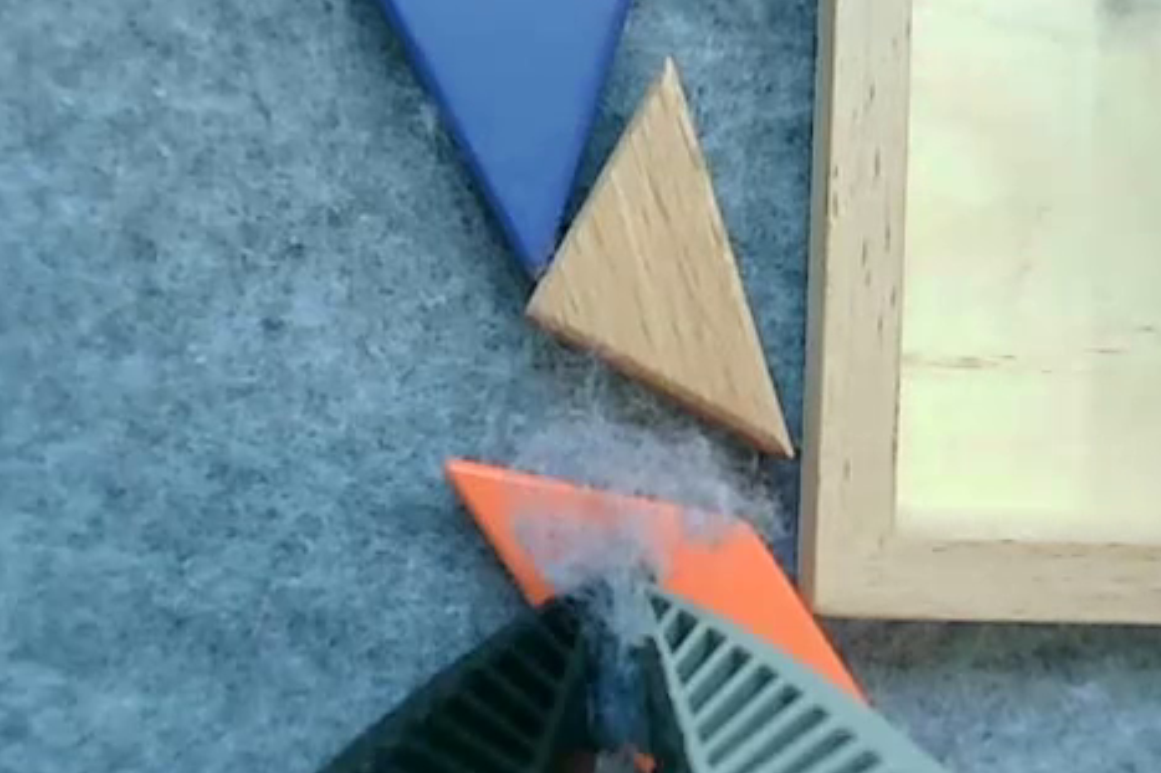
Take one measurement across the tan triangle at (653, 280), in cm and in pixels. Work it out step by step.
Physical span: about 2.3 cm
Opposite edges: (532, 318), (731, 257)
Span in the image = sqrt((731 - 532)^2 + (318 - 257)^2) = 208 px
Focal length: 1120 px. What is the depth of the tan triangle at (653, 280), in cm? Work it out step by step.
Depth = focal length * physical span / span in the image = 1120 * 2.3 / 208 = 12.4 cm
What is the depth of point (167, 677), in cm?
12.4
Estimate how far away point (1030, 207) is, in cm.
13.9
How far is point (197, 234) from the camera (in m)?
0.127
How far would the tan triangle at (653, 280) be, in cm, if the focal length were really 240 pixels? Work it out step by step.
Depth = focal length * physical span / span in the image = 240 * 2.3 / 208 = 2.7 cm
